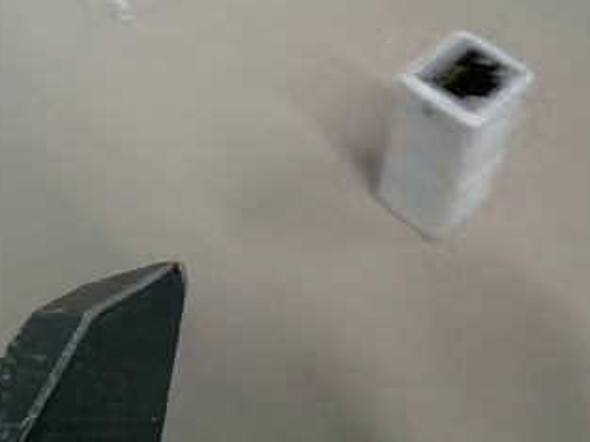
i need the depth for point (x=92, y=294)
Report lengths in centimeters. around 8.4 centimeters
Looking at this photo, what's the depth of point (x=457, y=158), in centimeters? around 13.5 centimeters
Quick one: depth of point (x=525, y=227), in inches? around 6.0 inches
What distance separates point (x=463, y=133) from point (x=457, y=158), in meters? around 0.006 meters
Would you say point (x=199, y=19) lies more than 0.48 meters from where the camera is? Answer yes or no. no
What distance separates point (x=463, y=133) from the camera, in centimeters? around 13.1 centimeters
